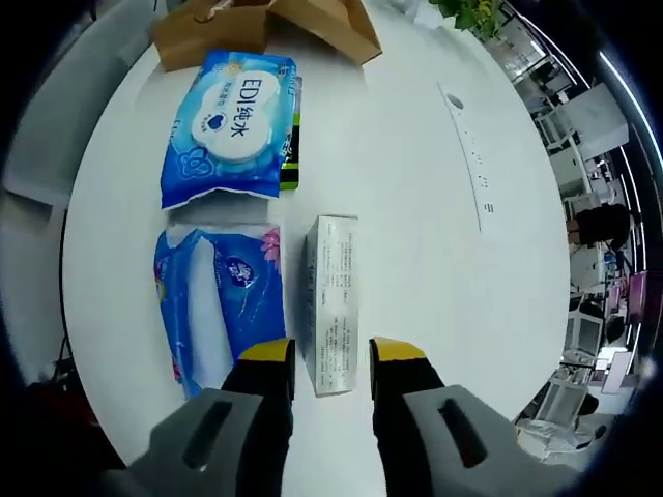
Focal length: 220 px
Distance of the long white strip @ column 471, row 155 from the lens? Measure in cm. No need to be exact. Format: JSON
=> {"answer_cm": 27}
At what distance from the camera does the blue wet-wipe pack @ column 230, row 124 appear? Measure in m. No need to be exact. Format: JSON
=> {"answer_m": 0.15}
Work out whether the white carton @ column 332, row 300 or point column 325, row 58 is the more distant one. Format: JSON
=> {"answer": "point column 325, row 58"}
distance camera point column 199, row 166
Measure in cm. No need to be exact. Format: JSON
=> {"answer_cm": 14}
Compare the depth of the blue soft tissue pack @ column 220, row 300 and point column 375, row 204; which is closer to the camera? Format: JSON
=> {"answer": "blue soft tissue pack @ column 220, row 300"}
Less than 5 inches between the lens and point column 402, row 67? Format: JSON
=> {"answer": false}
